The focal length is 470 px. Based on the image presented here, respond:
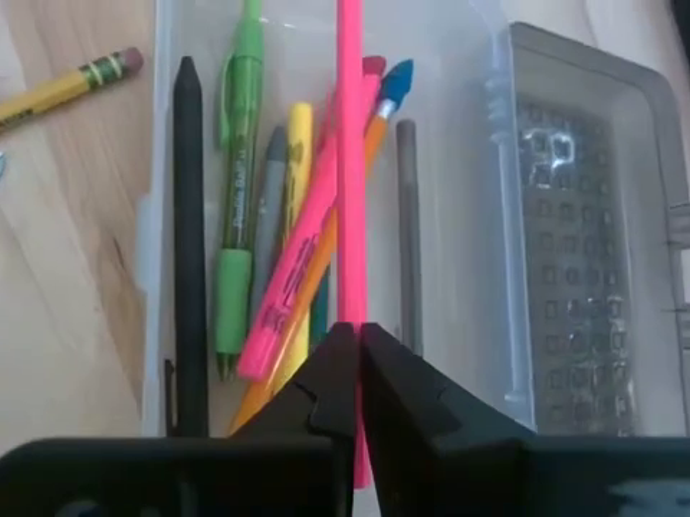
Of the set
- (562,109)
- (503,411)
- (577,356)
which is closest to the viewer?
(503,411)

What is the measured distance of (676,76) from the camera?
1.098 ft

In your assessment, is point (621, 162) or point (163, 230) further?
point (621, 162)

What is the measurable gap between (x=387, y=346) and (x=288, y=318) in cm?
6.0

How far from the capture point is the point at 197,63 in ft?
0.53

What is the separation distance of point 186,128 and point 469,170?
0.11m

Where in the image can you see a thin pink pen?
(347,158)

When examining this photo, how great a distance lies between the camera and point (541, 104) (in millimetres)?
252

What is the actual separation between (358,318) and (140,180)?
0.10 m

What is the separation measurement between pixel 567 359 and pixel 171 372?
186mm

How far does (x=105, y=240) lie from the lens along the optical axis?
0.476 ft

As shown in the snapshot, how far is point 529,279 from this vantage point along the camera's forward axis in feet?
0.75

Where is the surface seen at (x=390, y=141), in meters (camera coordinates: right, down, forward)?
(0.019, -0.049, 0.197)

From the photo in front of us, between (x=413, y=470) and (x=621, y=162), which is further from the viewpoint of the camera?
(x=621, y=162)

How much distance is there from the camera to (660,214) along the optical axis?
10.25 inches

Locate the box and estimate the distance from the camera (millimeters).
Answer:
(164, 171), 154 millimeters

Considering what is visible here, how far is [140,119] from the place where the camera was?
0.15 m

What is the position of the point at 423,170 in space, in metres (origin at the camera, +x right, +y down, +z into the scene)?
(0.032, -0.037, 0.199)

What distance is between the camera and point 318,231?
159mm
